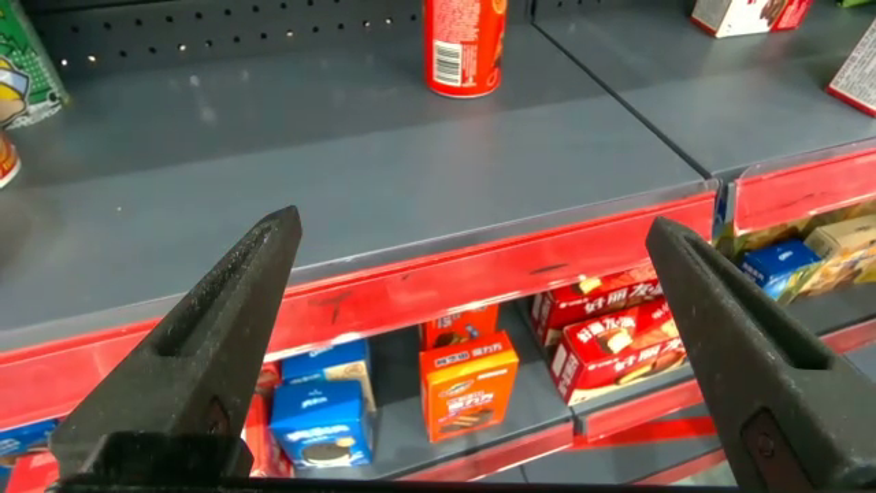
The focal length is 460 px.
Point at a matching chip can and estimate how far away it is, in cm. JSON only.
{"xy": [463, 44], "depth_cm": 34.4}
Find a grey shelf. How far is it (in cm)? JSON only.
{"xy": [342, 163], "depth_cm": 32.1}
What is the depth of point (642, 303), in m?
0.614
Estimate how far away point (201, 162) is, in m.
0.323
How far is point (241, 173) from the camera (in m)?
0.314
